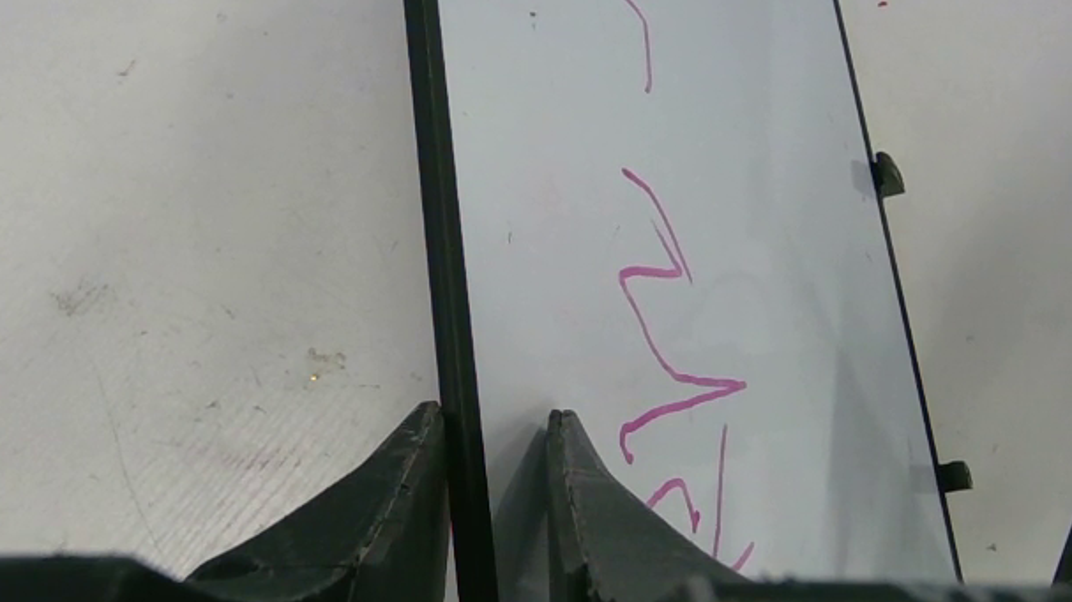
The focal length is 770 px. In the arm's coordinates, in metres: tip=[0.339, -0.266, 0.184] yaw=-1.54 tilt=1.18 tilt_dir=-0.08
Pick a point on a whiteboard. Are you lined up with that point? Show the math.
Whiteboard: pixel (680, 283)
Spot straight below the gripper: (497, 424)
Offset right in the image ≈ 0.055 m
Offset up in the image ≈ 0.045 m
Image right, in the arm's axes = (cos(yaw), sin(yaw)) = (cos(-1.54), sin(-1.54)) = (0.031, -1.000)
Image up, in the arm's axes = (-sin(yaw), cos(yaw)) = (1.000, 0.031)
Move = offset right × image right + offset up × image up = 0.055 × (0.031, -1.000) + 0.045 × (1.000, 0.031) = (0.047, -0.054) m
Goal = tip + move = (0.339, -0.266) + (0.047, -0.054) = (0.386, -0.320) m
Distance to move = √(0.047² + (-0.054)²) = 0.072 m
Lined up (within 0.02 m)? 0.072 ≥ 0.02, so no
